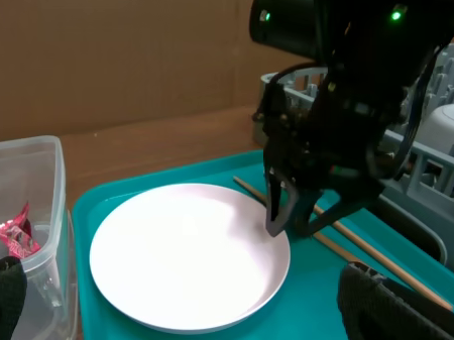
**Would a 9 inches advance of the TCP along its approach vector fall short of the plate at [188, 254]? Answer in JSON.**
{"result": false}

